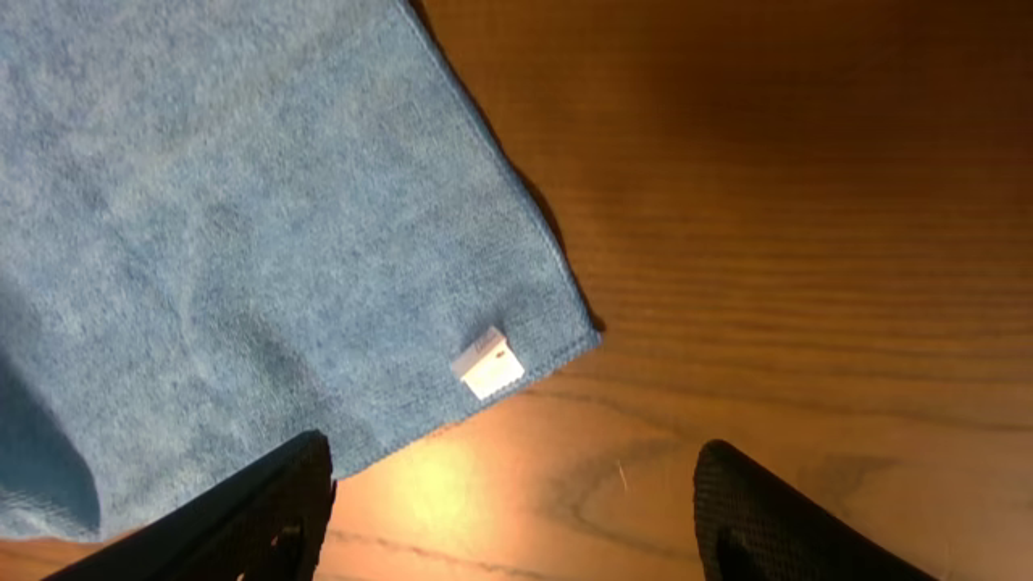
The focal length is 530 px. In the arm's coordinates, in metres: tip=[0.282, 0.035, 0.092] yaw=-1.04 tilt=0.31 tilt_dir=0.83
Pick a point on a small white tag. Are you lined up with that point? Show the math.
Small white tag: pixel (489, 368)
Going straight down, the gripper lands at: (539, 343)
Gap right in the image ≈ -0.019 m
Gap up in the image ≈ -0.011 m
Image right, in the arm's axes = (cos(yaw), sin(yaw)) = (cos(-1.04), sin(-1.04)) = (0.506, -0.862)
Image up, in the arm's axes = (-sin(yaw), cos(yaw)) = (0.862, 0.506)
Move = gap right × image right + gap up × image up = -0.019 × (0.506, -0.862) + (-0.011) × (0.862, 0.506) = (-0.019, 0.011) m
Goal = tip + move = (0.282, 0.035) + (-0.019, 0.011) = (0.263, 0.046) m
Length of the move = √((-0.019)² + 0.011²) = 0.022 m
Lined up (within 0.02 m)? 0.022 ≥ 0.02, so no
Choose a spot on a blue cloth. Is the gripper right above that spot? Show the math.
Blue cloth: pixel (275, 231)
Going straight down, the gripper lands at: (539, 343)
Gap right in the image ≈ -0.103 m
Gap up in the image ≈ 0.042 m
Image right, in the arm's axes = (cos(yaw), sin(yaw)) = (cos(-1.04), sin(-1.04)) = (0.506, -0.862)
Image up, in the arm's axes = (-sin(yaw), cos(yaw)) = (0.862, 0.506)
Move = gap right × image right + gap up × image up = -0.103 × (0.506, -0.862) + 0.042 × (0.862, 0.506) = (-0.016, 0.110) m
Goal = tip + move = (0.282, 0.035) + (-0.016, 0.110) = (0.266, 0.145) m
Length of the move = √((-0.016)² + 0.110²) = 0.111 m
Lined up (within 0.02 m)? 0.111 ≥ 0.02, so no
